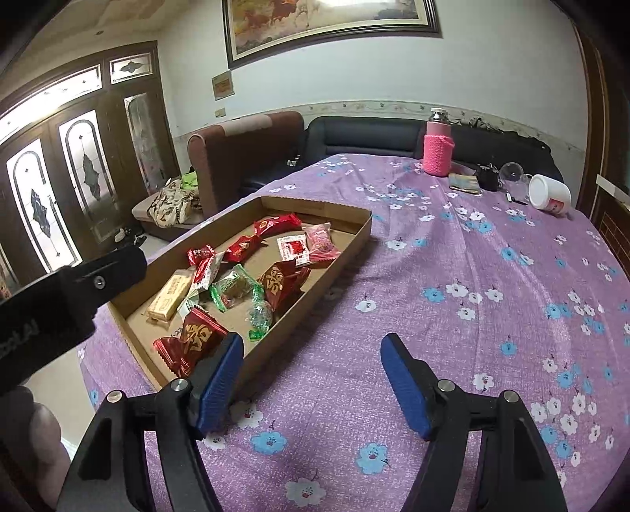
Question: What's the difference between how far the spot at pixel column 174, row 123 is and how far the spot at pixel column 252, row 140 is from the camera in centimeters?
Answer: Around 109.0 cm.

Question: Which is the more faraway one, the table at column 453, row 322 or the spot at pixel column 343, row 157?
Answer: The spot at pixel column 343, row 157.

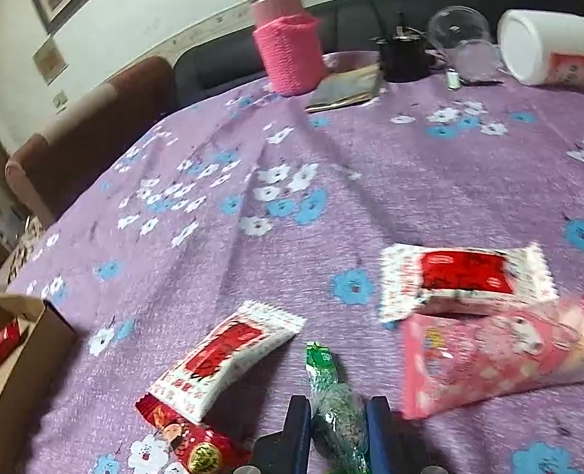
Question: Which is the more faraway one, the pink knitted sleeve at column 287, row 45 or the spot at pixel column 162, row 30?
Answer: The spot at pixel column 162, row 30.

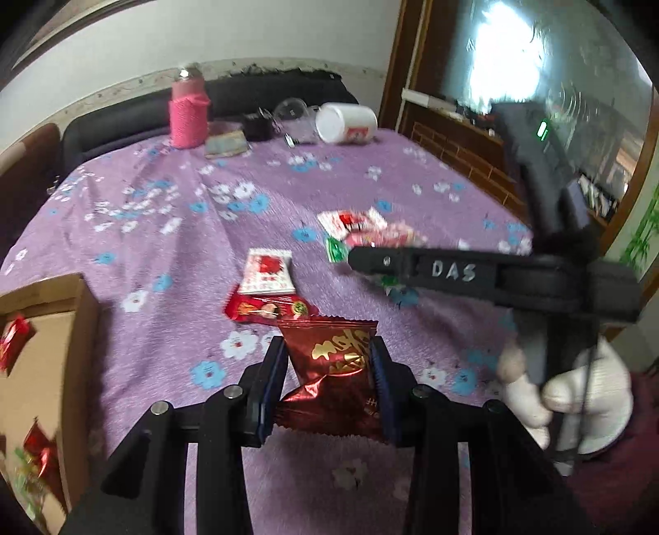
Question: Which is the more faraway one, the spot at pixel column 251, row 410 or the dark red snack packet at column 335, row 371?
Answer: The dark red snack packet at column 335, row 371.

